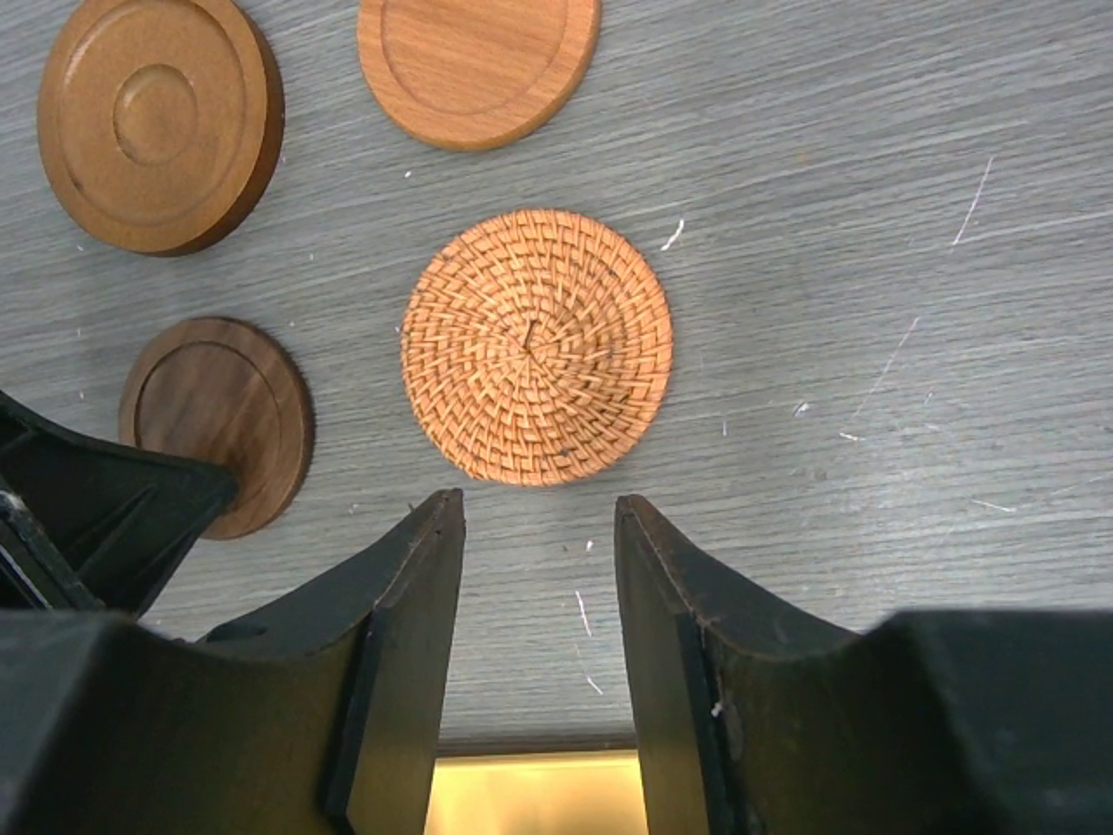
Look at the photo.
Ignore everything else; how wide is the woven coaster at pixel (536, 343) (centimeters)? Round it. ~10 centimeters
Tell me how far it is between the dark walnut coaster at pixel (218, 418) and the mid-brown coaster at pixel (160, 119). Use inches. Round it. ~5 inches
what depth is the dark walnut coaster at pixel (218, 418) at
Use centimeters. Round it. ~27 centimeters
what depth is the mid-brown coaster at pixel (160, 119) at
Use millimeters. ~272 millimeters
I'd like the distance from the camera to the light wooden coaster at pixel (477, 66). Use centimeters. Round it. ~24 centimeters
